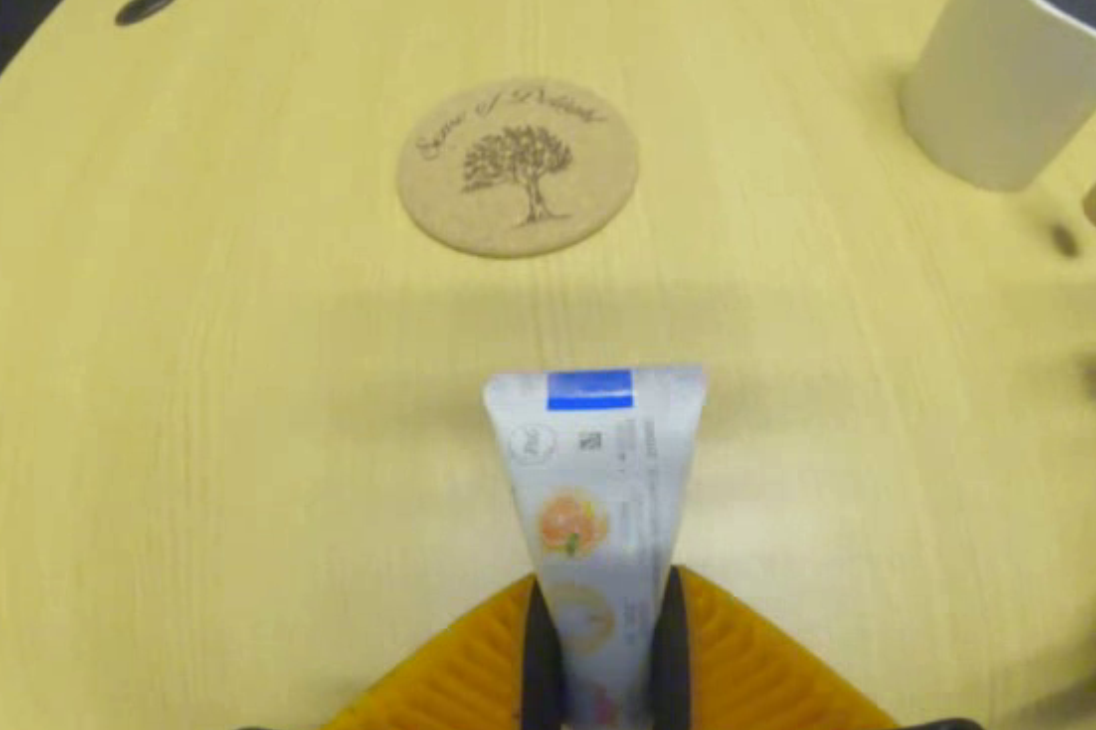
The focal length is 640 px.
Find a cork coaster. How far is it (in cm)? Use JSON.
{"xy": [522, 162], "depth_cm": 25.8}
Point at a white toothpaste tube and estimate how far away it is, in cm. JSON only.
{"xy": [593, 426], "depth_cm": 11.1}
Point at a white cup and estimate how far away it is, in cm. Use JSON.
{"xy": [1035, 42], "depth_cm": 18.4}
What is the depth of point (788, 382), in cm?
21.0
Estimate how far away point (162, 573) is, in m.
0.166
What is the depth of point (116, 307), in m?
0.224
